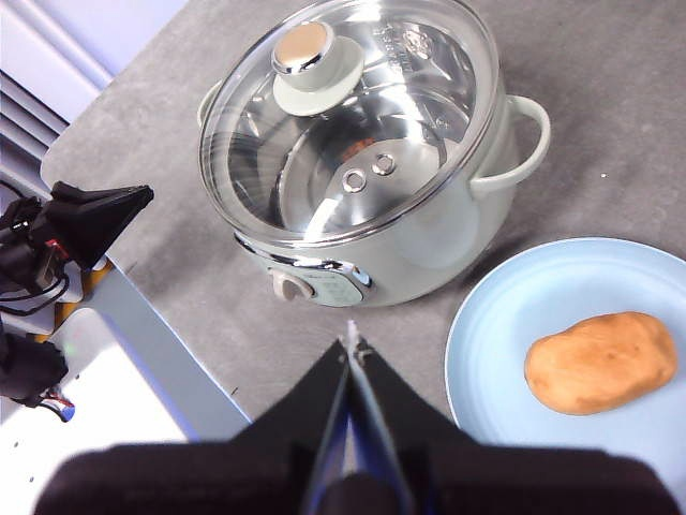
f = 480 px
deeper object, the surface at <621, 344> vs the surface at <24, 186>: surface at <24, 186>
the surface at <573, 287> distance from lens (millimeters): 370
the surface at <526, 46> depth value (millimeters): 499
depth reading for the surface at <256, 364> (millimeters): 453
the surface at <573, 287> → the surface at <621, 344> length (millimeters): 77
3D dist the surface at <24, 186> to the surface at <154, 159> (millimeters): 1069
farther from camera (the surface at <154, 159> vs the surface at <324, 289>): surface at <154, 159>
